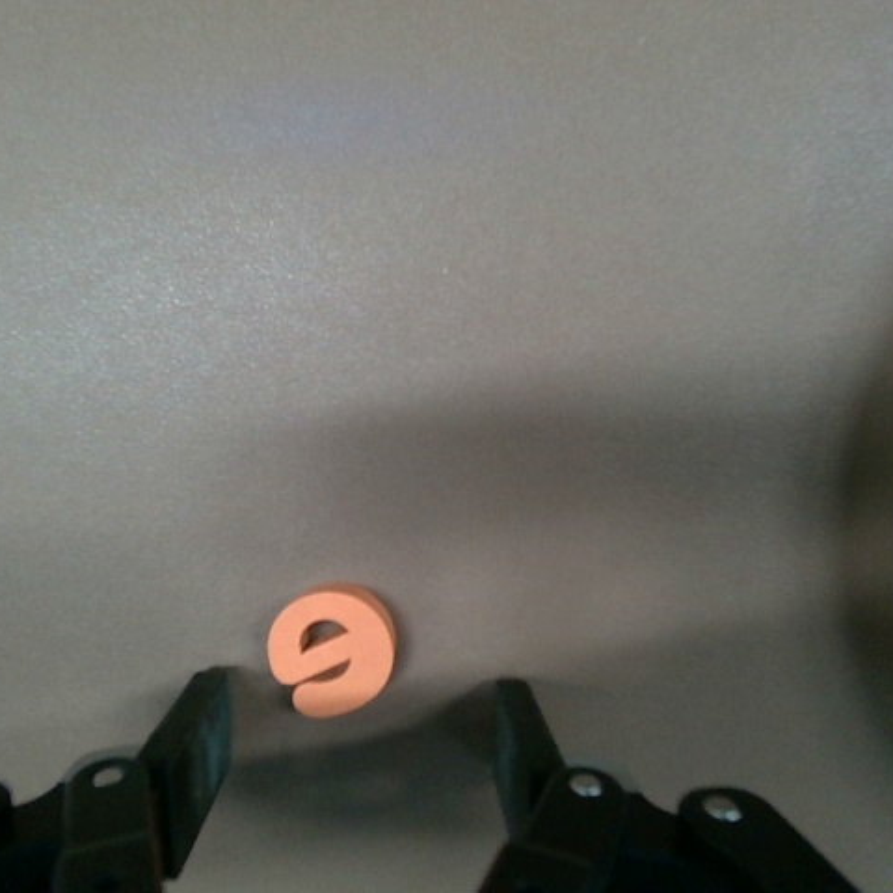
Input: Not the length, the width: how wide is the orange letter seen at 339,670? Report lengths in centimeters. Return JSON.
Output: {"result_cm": 2.6}
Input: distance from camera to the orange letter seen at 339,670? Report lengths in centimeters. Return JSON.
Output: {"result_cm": 14.6}
